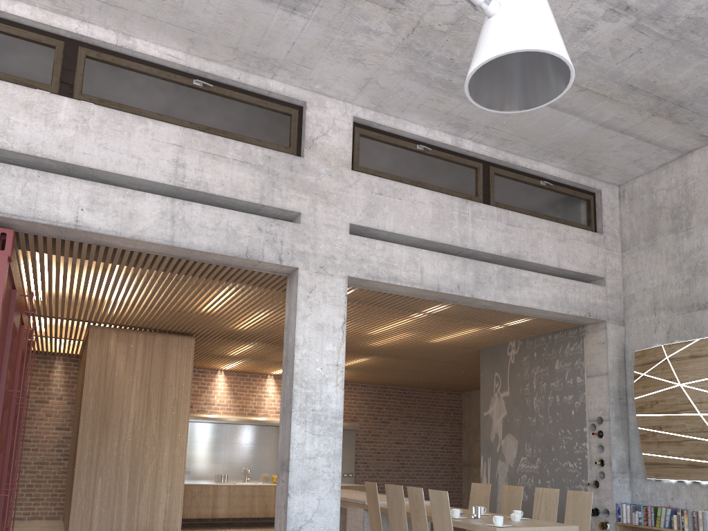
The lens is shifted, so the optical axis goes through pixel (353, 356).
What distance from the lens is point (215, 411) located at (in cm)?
1319

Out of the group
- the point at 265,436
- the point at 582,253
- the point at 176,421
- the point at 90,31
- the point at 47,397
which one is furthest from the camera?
the point at 265,436

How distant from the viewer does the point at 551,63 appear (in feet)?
7.91

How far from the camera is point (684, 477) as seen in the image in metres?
6.71

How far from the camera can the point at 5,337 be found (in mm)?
5612

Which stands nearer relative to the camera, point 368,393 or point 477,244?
point 477,244

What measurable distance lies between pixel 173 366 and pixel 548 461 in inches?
218

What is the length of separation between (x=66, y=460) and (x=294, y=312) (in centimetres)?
817

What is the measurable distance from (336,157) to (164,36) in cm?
189

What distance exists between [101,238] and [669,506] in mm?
6624

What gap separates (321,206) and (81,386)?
5859 mm

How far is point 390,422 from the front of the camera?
15078 mm

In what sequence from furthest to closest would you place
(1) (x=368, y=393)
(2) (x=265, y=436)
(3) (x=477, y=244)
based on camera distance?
(1) (x=368, y=393)
(2) (x=265, y=436)
(3) (x=477, y=244)

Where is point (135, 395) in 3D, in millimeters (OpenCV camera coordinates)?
(-3144, 562, 8740)

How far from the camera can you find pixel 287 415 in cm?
572

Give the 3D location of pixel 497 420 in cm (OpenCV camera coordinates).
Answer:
(220, 98, 930)

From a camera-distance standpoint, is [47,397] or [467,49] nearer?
[467,49]

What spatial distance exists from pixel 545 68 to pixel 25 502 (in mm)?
11979

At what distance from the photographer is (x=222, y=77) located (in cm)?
578

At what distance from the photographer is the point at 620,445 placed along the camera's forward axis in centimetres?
742

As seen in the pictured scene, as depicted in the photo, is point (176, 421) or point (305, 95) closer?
point (305, 95)

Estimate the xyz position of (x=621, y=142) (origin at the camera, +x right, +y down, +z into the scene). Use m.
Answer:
(3.06, -2.46, 6.95)

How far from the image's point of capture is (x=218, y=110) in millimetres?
5809
